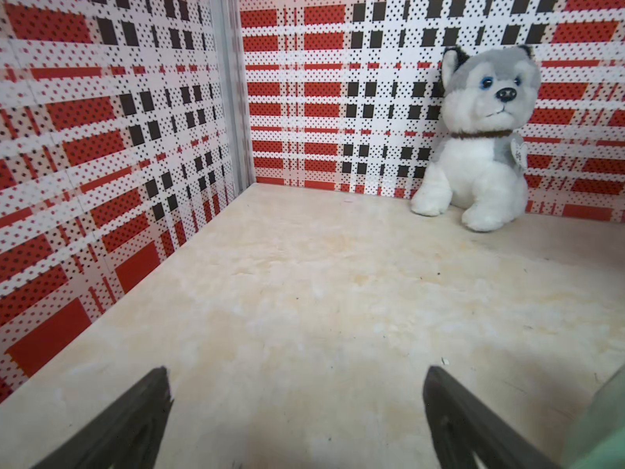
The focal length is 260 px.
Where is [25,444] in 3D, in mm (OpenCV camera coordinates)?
(-196, 134, 167)

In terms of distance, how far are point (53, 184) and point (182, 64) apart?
0.822 feet

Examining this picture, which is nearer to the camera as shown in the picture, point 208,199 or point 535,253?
point 535,253

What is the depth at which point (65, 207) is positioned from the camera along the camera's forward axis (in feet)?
0.839

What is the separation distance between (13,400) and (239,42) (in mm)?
539

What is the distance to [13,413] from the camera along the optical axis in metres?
0.181

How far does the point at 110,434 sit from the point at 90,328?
0.251 meters

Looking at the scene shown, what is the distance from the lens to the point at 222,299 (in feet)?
0.920

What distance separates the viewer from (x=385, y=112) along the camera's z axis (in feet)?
1.593

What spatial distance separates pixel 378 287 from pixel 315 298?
7.3cm

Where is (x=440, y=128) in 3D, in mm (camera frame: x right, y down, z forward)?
(224, -175, 481)

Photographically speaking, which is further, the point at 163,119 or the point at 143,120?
the point at 163,119

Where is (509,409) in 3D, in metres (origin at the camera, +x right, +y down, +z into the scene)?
(0.141, 0.119, 0.202)

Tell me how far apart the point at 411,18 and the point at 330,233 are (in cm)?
33.5

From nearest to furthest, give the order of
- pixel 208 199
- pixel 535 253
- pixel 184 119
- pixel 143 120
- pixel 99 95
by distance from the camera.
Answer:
pixel 99 95, pixel 143 120, pixel 535 253, pixel 184 119, pixel 208 199

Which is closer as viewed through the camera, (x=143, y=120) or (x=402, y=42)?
(x=143, y=120)

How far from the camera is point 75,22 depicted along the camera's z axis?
242 mm

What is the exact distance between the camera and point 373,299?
0.287 meters

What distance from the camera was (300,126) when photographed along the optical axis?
0.525 meters

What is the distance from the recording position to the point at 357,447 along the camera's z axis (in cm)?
17.6

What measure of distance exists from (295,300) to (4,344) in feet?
0.894

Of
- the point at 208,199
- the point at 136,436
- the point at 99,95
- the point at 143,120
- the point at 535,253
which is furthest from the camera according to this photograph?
the point at 208,199

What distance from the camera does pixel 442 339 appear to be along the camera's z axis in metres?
0.248
